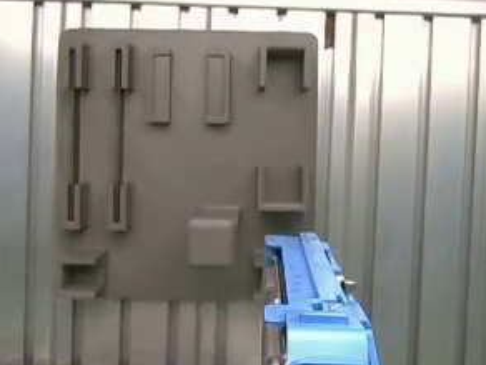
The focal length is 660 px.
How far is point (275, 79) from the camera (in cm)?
53.0
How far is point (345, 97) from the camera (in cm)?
54.0
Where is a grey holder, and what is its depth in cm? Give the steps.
Position in the image: (188, 127)
Edges: (184, 298), (188, 31)
Span in the image = √((188 − 184)² + (298 − 31)²) = 267 px
True span ≈ 21.5 cm
Depth = focal length × true span / span in the image = 660 × 21.5 / 267 = 53.1 cm
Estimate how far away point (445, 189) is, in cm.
54.2
